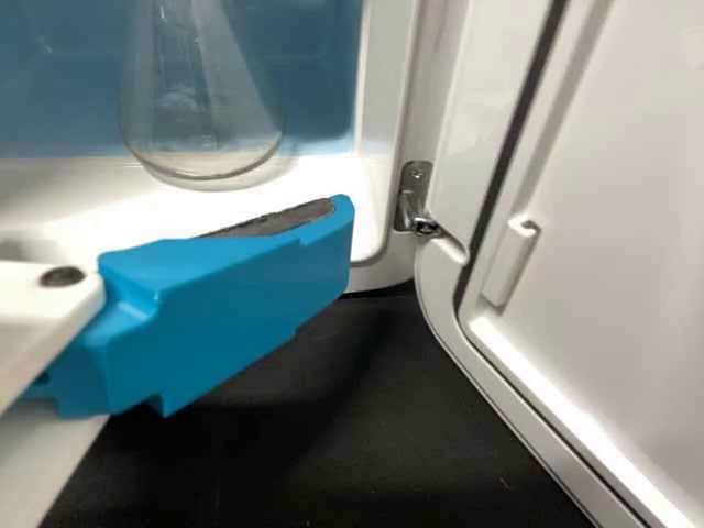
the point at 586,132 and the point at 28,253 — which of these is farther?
the point at 28,253

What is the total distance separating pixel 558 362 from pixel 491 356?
25 mm

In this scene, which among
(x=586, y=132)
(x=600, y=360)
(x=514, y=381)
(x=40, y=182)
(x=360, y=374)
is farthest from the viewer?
(x=40, y=182)

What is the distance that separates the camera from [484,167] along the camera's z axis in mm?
152

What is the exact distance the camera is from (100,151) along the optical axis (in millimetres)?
260

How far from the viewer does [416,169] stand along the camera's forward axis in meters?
0.19

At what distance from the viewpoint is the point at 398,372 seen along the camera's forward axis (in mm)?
209

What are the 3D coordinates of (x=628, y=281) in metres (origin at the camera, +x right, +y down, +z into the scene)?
(0.075, 0.004, 0.130)

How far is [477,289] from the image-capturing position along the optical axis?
0.17 meters

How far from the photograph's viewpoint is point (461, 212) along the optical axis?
0.554 ft

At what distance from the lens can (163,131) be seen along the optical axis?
0.813ft

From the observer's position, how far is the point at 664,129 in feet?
0.36

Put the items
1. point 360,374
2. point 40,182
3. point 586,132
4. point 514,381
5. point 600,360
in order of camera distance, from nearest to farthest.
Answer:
point 586,132 < point 600,360 < point 514,381 < point 360,374 < point 40,182

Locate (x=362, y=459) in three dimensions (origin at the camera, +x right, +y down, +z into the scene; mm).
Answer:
(6, 73, 182)

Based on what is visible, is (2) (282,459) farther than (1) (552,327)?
Yes

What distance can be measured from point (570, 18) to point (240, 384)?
17.1 centimetres

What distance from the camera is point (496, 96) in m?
0.14

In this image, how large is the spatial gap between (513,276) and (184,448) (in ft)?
0.45

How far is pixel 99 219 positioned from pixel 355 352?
0.13 m

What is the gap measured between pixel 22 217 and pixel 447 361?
8.07 inches

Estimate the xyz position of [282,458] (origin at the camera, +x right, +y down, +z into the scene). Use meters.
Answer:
(-0.025, 0.073, 0.181)

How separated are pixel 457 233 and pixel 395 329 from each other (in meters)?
0.07

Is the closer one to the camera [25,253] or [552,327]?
[552,327]
